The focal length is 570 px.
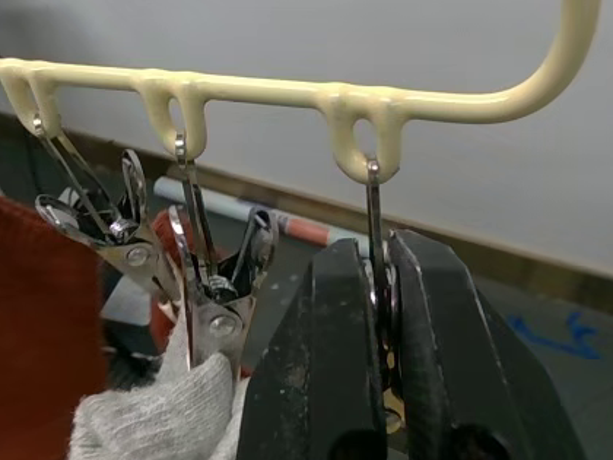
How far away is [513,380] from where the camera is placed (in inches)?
2.56

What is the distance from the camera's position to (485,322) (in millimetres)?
72

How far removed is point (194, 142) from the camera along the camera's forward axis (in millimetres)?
137

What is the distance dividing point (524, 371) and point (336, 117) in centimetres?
6.4

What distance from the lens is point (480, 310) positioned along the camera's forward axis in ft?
0.24

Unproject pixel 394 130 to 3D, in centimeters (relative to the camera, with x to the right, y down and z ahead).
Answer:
(1.7, -1.9, 10.9)

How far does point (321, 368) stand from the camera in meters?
0.07

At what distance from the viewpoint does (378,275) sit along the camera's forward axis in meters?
0.10

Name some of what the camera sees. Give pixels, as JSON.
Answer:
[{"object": "end clip", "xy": [375, 227]}]

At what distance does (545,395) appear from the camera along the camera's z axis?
6.4 centimetres

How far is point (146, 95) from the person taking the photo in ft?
0.44

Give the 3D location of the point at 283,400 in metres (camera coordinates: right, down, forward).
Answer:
(-0.002, 0.019, 0.066)
